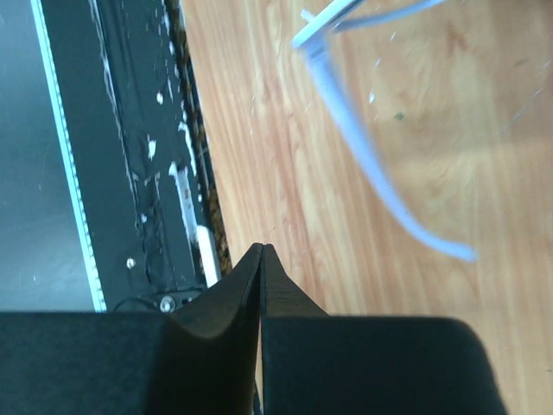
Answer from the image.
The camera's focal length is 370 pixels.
### If I'm looking through this camera, how far away is point column 69, row 306?
14.0 inches.

### If I'm looking through this camera, how far away is point column 361, row 288?
11.7 inches.

### If I'm looking through this camera, how far away is point column 413, row 178?
11.1 inches.

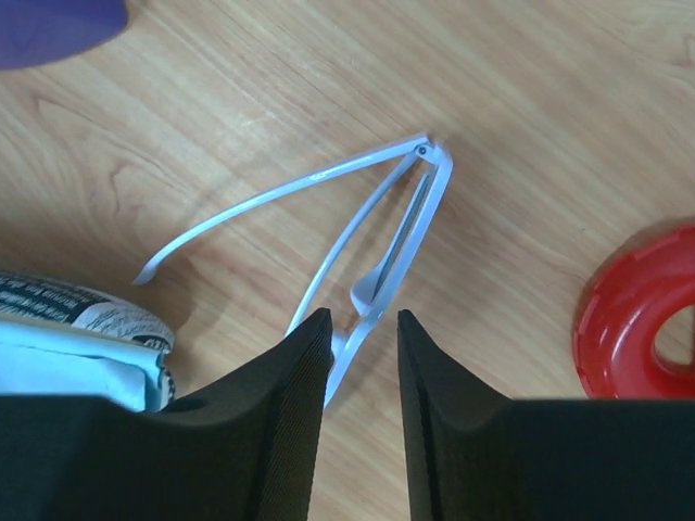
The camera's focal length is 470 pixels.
### If I'm looking through this camera, how far away is point column 131, row 328?
8.0 inches.

### If I'm looking through this camera, how far away is point column 387, row 300?
7.2 inches.

### If I'm looking through this camera, how far away is point column 175, row 219?
8.0 inches.

